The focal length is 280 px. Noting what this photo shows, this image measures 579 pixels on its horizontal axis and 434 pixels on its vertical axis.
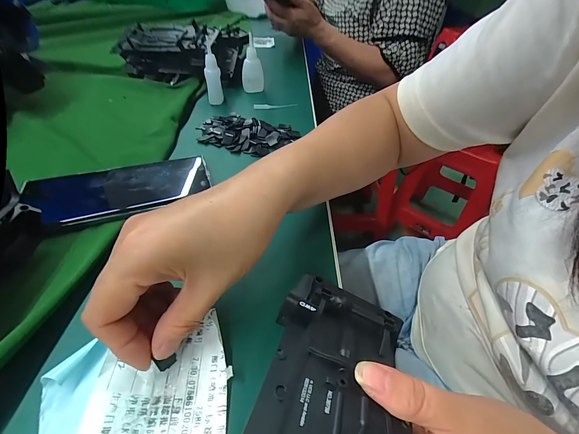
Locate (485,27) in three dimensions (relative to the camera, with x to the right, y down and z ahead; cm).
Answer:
(13.6, -13.1, 19.6)

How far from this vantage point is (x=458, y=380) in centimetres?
25.9

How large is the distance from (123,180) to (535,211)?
33.2 cm

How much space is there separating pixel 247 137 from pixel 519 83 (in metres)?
0.256

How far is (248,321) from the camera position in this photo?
0.609 feet

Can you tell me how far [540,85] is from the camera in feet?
0.588

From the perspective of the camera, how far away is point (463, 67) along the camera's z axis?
0.661ft

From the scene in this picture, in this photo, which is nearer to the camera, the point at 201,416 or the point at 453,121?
the point at 201,416

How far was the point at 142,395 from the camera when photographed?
15.1cm

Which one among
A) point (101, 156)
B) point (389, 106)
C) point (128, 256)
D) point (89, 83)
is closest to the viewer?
point (128, 256)

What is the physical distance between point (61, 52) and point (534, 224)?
790mm

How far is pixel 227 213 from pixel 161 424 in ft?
0.366

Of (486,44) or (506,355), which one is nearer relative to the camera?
(486,44)

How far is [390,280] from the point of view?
1.216 feet

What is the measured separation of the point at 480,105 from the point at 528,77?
3.0cm

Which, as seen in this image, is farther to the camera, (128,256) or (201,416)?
(201,416)

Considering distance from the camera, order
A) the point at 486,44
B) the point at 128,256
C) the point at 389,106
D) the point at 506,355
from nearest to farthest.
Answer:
the point at 128,256, the point at 486,44, the point at 506,355, the point at 389,106

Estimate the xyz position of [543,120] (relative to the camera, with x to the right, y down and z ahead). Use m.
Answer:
(0.175, -0.066, 0.196)

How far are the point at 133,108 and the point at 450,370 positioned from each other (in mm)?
495

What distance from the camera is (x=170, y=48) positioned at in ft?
1.489

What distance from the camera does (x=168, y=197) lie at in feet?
0.828

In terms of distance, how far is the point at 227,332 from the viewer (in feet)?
0.581

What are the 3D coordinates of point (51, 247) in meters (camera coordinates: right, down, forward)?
(-0.183, 0.023, 0.218)
